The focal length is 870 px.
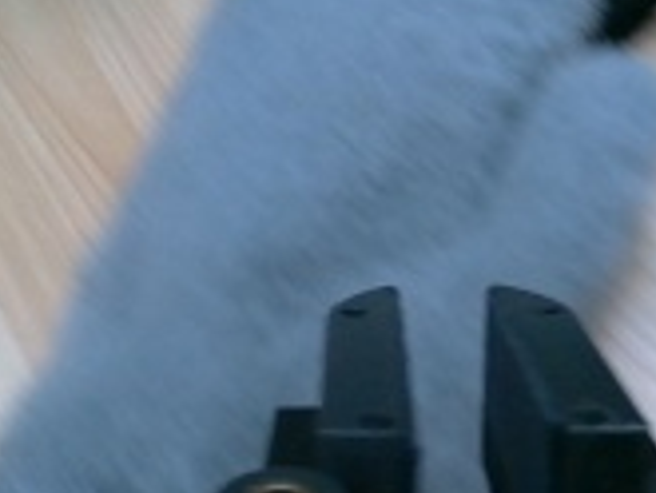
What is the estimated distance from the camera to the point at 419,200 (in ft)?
0.557

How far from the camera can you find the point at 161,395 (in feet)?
0.496

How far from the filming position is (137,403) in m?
0.151

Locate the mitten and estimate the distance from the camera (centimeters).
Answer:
[383, 77], 17.8 centimeters

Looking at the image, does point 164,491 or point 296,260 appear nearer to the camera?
point 164,491

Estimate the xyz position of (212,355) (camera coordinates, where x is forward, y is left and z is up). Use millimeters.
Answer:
(156, 20, -20)

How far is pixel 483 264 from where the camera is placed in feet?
0.535

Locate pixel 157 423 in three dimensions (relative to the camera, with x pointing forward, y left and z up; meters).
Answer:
(0.147, 0.029, -0.030)

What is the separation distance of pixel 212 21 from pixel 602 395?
15.3 centimetres

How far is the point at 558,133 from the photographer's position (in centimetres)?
17.8

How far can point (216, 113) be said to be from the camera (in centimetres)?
18.5

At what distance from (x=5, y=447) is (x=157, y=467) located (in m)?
0.036

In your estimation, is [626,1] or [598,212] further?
[626,1]

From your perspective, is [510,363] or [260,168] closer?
[510,363]

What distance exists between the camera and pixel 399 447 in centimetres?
7.4

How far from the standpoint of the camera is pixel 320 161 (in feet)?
0.562

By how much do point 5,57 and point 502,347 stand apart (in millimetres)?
179

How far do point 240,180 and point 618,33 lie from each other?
3.84 inches
